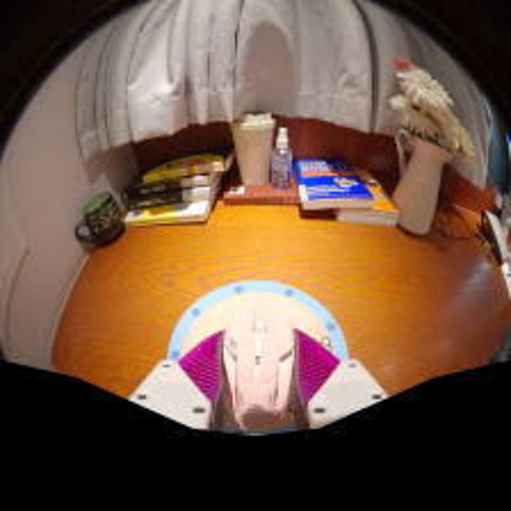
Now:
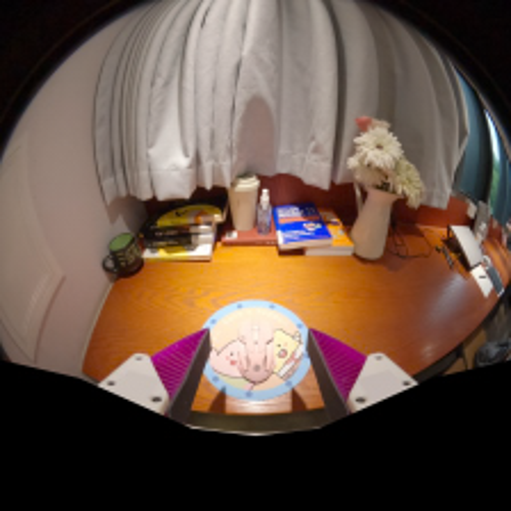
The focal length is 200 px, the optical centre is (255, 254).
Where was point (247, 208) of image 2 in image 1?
[258, 154]
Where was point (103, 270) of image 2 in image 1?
[77, 239]
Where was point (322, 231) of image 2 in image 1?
[360, 189]
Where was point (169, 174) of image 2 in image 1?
[148, 106]
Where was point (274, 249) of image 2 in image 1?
[295, 210]
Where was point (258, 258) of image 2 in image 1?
[273, 221]
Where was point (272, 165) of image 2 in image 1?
[292, 105]
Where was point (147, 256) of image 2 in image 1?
[129, 220]
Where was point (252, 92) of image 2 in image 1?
[260, 18]
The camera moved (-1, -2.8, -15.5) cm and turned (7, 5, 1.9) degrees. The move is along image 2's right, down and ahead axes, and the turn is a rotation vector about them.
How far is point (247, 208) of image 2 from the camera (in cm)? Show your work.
Match in image 1: (258, 154)
Lens distortion: too large to triangulate
Depth ≈ 54.8 cm
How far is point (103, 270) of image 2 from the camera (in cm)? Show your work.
Match in image 1: (77, 239)
Lens distortion: too large to triangulate
Depth ≈ 42.7 cm
